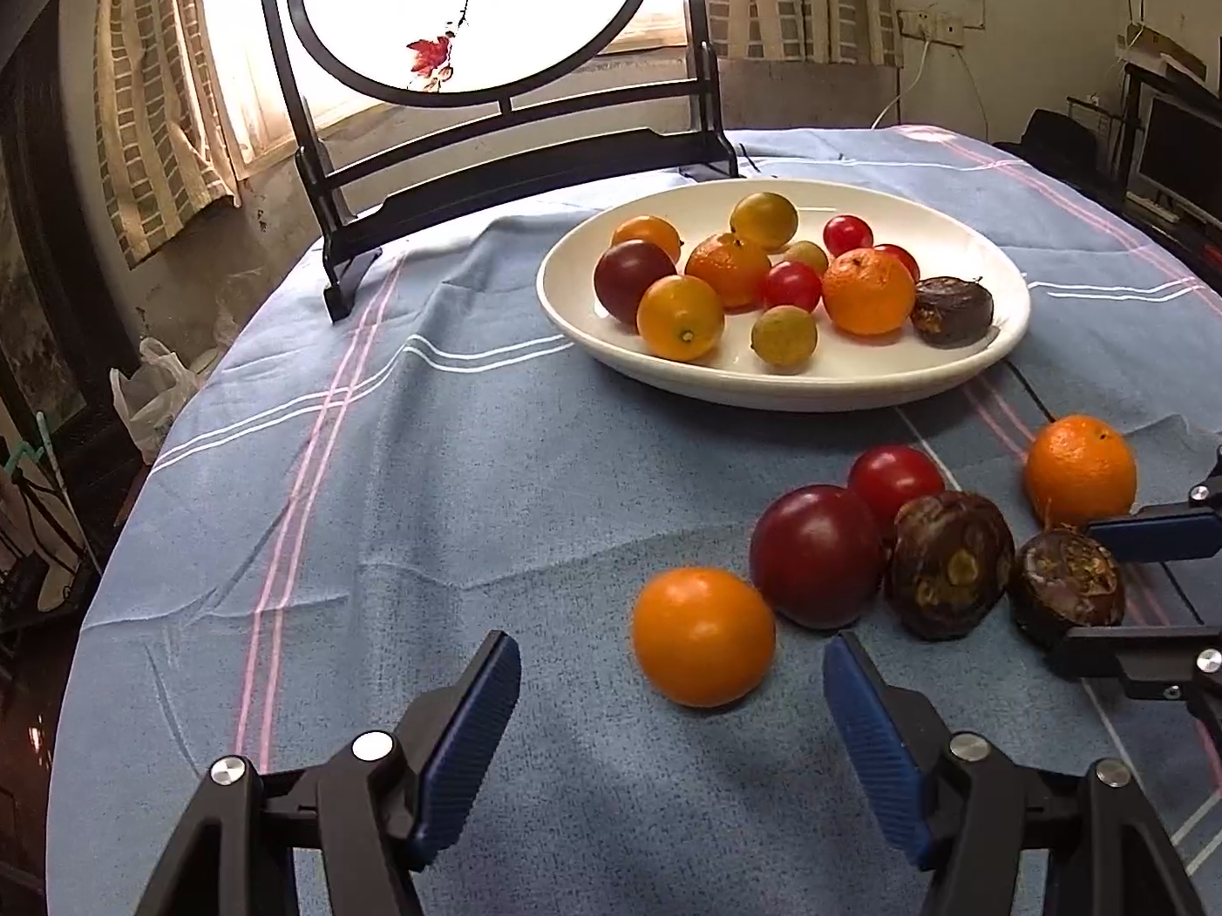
the orange tomato located at <700, 626> - width	0.035 meters
the dark red tomato located at <791, 283> depth value	0.227 meters
the small red tomato located at <888, 477> depth estimate	0.153 meters
